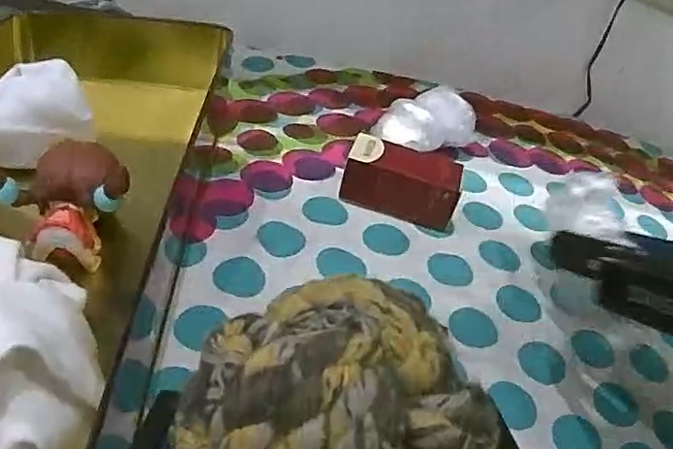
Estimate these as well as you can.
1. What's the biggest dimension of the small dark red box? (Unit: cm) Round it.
6 centimetres
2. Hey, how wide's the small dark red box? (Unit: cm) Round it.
4 centimetres
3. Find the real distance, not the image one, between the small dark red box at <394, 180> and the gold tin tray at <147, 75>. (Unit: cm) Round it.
18 centimetres
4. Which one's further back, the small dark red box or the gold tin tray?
The gold tin tray
